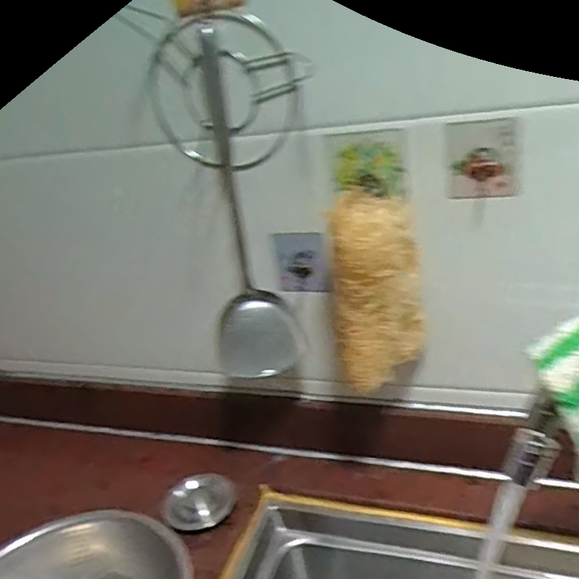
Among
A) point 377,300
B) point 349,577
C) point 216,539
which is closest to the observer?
point 377,300

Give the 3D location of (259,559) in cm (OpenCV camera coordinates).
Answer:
(-3.4, 31.1, 63.6)

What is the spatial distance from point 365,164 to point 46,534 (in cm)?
51.9

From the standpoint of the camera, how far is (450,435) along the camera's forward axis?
2.085ft

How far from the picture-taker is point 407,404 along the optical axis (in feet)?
2.155

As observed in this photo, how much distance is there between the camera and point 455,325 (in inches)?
24.51

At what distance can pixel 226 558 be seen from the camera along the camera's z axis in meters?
0.628

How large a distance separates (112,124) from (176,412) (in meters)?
0.605

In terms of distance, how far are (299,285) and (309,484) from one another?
0.802 ft

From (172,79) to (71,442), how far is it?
0.611 m

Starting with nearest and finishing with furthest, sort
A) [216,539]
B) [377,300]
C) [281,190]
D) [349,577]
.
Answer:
[377,300]
[281,190]
[216,539]
[349,577]

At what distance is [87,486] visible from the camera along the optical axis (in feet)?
2.612

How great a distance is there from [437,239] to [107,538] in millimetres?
471

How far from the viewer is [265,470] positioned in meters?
0.712

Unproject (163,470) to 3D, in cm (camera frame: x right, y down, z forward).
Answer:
(-18.4, 26.5, 80.8)

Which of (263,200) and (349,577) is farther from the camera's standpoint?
(349,577)

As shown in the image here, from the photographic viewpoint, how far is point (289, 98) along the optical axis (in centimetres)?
53.1

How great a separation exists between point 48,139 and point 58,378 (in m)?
0.747

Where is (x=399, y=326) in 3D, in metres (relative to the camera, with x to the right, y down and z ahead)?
(0.108, 0.036, 0.545)

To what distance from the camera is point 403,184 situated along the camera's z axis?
0.537m

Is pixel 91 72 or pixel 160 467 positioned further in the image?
pixel 160 467

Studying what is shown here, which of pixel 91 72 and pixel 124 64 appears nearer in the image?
pixel 91 72

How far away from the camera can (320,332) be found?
66.0cm
